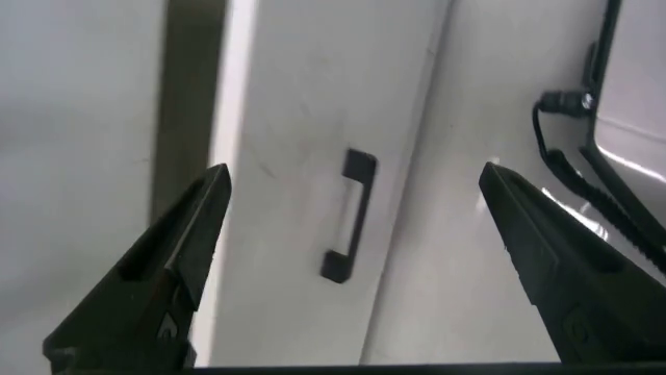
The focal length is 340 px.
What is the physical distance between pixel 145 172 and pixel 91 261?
5.6 centimetres

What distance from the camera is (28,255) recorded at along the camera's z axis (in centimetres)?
15.2

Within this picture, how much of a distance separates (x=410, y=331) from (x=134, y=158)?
661 millimetres

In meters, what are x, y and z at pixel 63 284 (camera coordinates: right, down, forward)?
(-0.125, 0.046, 0.167)

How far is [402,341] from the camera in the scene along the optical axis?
2.335 feet

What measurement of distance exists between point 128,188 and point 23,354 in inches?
3.50

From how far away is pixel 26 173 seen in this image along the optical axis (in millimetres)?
147

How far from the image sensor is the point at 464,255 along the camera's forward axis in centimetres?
66.1

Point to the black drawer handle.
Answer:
[360,166]

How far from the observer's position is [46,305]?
164 mm

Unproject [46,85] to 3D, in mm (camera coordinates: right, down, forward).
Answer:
(-115, -42, 145)

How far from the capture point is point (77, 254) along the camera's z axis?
169 millimetres

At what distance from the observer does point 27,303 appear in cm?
15.8

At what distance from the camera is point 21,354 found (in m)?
0.16

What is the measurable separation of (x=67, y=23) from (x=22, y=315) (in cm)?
12.9
